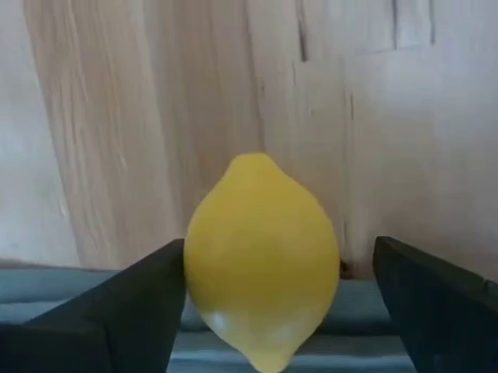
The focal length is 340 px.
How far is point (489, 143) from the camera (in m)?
0.10
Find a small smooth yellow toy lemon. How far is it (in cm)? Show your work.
Pixel: (262, 256)
Edge pixels: (197, 206), (325, 316)
Apparent size = √((325 - 197)² + (316 - 206)²) = 169 px
Physical size ≈ 4.7 cm
Distance from the camera = focal length × physical size / apparent size = 340 × 4.7 / 169 = 9.5 cm
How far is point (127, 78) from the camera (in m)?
0.12
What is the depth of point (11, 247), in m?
0.14
